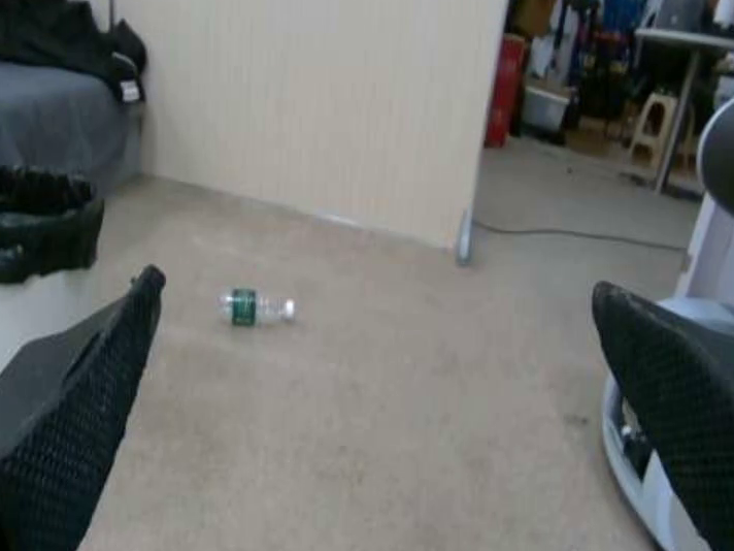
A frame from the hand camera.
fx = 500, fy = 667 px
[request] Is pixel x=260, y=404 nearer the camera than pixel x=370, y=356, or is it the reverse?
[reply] Pixel x=260, y=404
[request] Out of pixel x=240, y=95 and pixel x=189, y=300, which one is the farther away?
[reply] Pixel x=240, y=95
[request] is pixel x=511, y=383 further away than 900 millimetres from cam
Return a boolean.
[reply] True
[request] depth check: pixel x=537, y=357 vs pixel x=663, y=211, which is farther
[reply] Pixel x=663, y=211
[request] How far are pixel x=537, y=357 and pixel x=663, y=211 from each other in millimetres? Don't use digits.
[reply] Two thousand two hundred fifty-five millimetres
